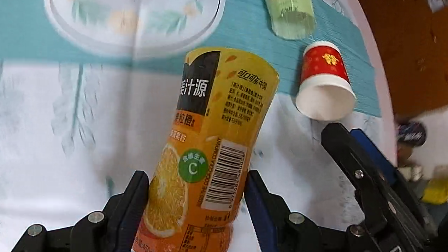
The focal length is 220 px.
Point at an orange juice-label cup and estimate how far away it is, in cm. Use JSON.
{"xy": [228, 88], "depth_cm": 9.8}
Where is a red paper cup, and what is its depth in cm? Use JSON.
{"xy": [326, 97], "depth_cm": 20.4}
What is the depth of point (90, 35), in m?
0.167
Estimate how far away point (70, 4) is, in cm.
16.4
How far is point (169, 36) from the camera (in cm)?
19.3
